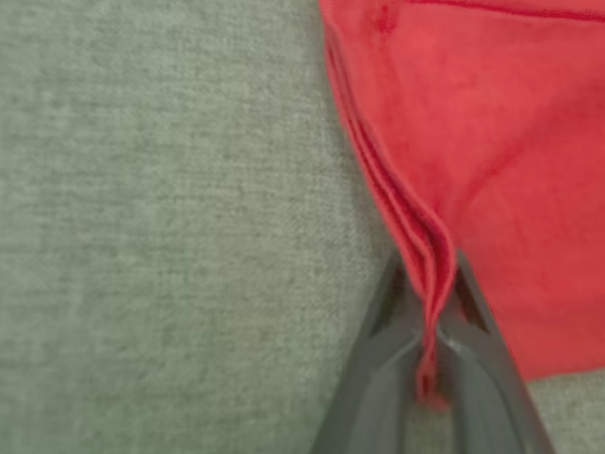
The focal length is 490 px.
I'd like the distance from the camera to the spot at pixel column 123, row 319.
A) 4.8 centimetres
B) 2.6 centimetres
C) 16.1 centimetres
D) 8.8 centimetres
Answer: D) 8.8 centimetres
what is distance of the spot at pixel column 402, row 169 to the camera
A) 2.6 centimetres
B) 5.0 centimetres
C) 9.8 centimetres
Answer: C) 9.8 centimetres
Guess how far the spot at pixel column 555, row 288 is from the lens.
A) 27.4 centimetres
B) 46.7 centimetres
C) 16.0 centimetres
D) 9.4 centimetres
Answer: D) 9.4 centimetres
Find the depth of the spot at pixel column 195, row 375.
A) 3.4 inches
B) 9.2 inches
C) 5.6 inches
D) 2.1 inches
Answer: A) 3.4 inches
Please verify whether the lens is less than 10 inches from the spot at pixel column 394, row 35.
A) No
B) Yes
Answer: B) Yes
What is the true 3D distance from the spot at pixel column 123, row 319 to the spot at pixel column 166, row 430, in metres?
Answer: 0.020 metres
